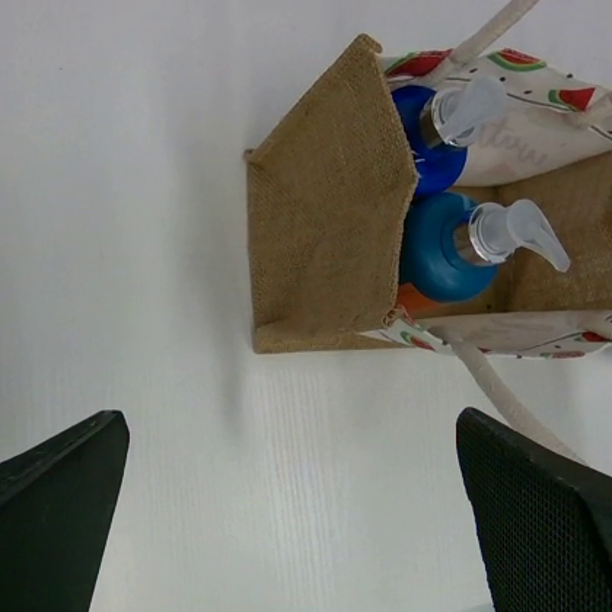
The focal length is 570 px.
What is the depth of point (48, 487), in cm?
10.4
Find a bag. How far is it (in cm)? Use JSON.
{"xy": [561, 120], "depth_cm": 32.9}
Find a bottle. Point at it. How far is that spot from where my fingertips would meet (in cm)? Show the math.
Where the fingertips would meet: pixel (286, 424), depth: about 14.9 cm
Bottle: pixel (458, 239), depth: about 26.4 cm
Ahead = object depth - fingertip depth = 26.4 - 14.9 = 11.5 cm
Right of the fingertips: about 8.1 cm
Down from the fingertips: about -7.1 cm
Distance = sqrt(ahead^2 + right^2 + down^2) = sqrt(11.5^2 + 8.1^2 + (-7.1)^2) = 15.8 cm
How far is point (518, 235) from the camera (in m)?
0.24
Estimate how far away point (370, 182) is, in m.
0.28
